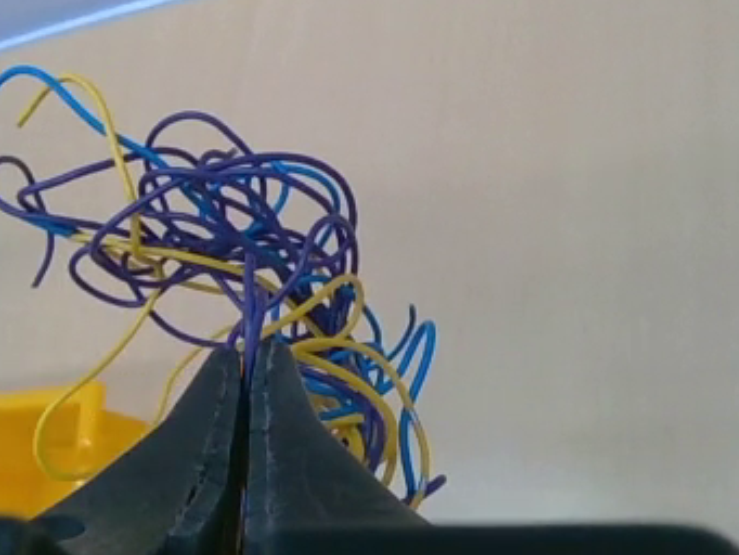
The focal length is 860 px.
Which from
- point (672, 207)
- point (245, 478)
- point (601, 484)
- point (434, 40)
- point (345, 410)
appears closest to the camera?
point (245, 478)

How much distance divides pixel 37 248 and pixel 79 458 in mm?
230

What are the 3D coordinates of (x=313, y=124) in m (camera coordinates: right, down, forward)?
(-0.032, -0.087, 0.484)

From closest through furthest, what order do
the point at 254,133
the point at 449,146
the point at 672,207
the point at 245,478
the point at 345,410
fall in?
the point at 245,478, the point at 345,410, the point at 672,207, the point at 449,146, the point at 254,133

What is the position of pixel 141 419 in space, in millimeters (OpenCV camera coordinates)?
(-125, 78, 462)

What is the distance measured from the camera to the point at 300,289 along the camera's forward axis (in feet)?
0.675

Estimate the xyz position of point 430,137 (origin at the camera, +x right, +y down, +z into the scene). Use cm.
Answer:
(3.0, -7.2, 44.2)

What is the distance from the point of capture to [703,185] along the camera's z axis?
1.216 feet

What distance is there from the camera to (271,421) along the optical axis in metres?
0.105

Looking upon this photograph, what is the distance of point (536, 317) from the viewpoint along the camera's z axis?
38.2cm

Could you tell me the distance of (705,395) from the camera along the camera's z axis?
1.119 ft

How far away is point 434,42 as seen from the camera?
0.464m

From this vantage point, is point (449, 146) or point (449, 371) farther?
point (449, 146)

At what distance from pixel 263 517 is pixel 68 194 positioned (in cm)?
52.9

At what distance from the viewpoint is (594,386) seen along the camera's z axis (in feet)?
1.183

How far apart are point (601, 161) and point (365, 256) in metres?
0.121

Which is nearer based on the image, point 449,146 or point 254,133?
point 449,146

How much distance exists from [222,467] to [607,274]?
0.308 m

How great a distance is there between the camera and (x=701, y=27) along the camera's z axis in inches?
15.63

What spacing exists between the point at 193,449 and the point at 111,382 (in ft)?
1.344

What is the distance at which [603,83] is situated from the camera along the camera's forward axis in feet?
1.341

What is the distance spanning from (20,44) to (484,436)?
0.506m

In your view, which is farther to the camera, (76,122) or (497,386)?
(76,122)
